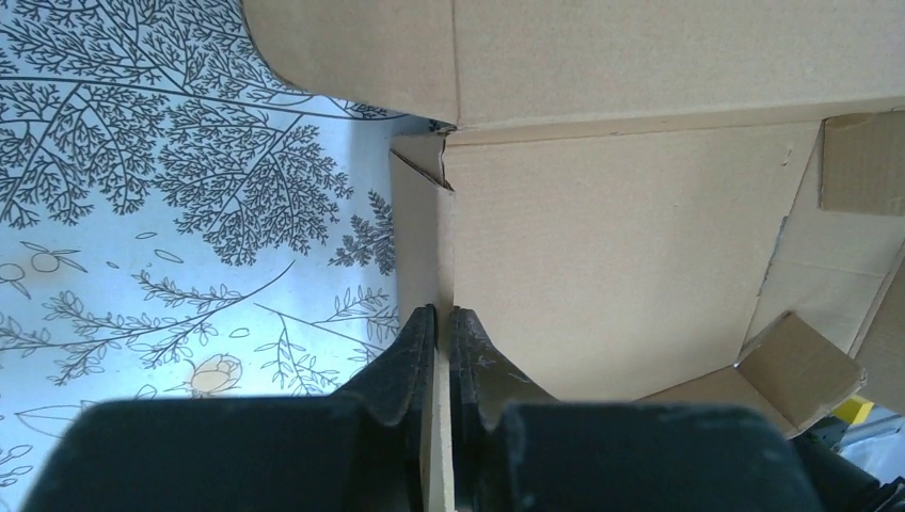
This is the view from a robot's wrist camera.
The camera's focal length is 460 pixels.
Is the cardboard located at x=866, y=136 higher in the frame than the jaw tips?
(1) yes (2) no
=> (1)
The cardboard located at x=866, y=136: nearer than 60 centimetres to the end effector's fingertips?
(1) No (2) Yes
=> (2)
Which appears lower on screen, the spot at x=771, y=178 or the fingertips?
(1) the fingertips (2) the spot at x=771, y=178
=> (1)
